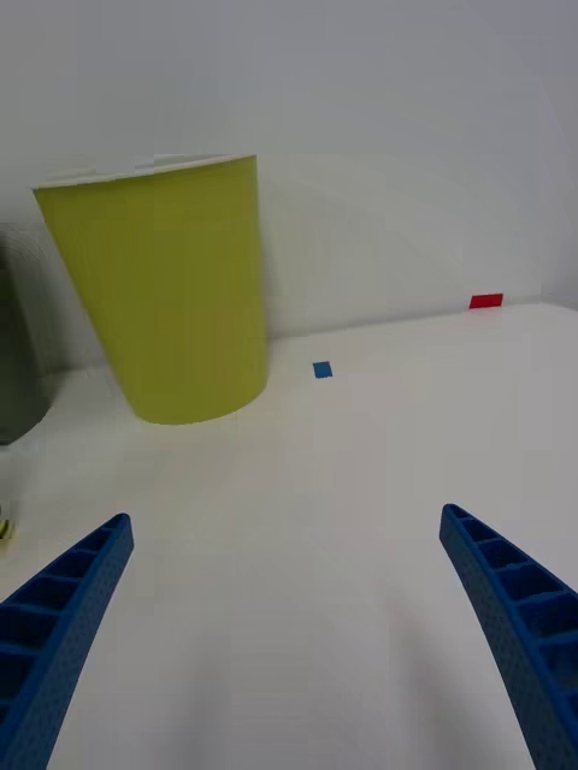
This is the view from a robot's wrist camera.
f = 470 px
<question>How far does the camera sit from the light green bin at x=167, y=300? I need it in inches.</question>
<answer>Approx. 15.7in.</answer>
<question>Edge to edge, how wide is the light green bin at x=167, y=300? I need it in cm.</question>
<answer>Approx. 16.8cm.</answer>
